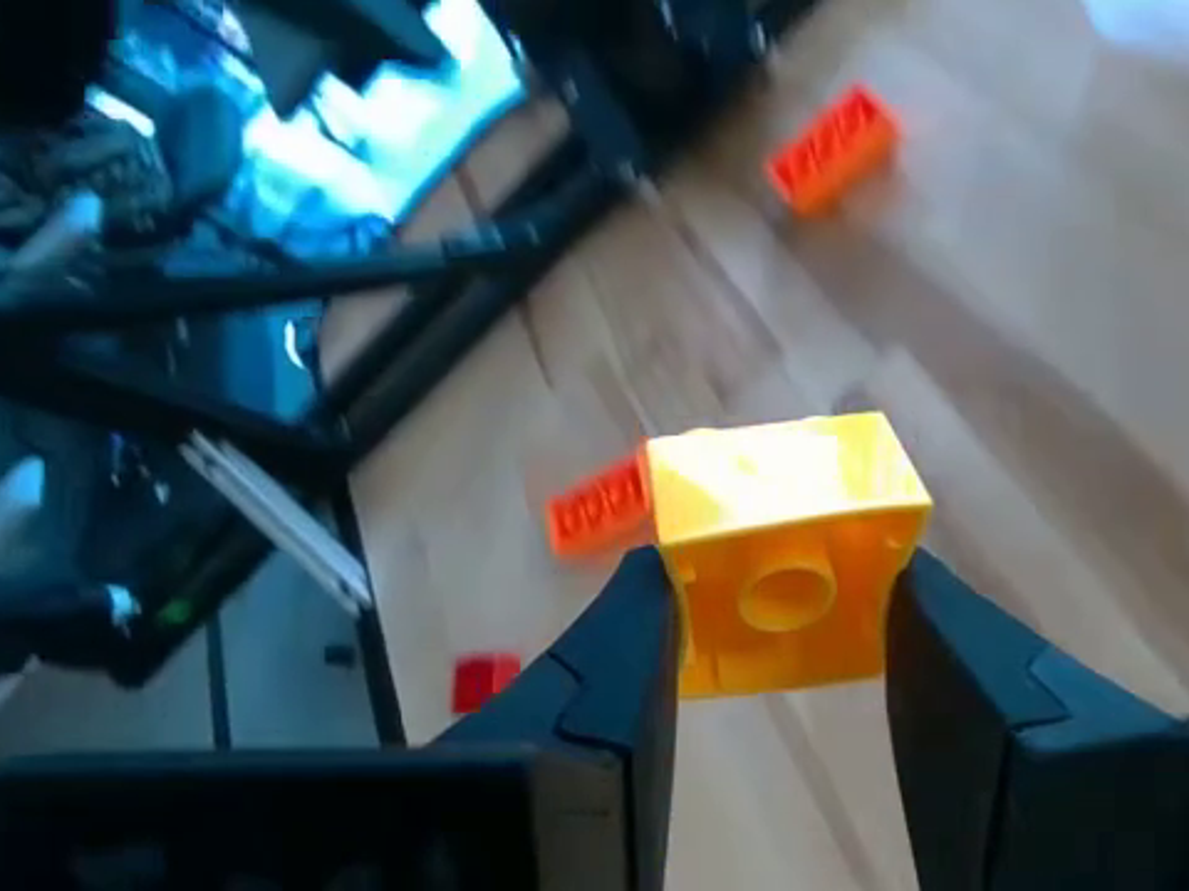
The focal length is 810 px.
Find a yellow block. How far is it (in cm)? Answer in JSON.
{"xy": [783, 550], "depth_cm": 9.5}
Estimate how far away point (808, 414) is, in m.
0.392
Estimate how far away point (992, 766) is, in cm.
6.9
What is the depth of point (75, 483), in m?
1.310
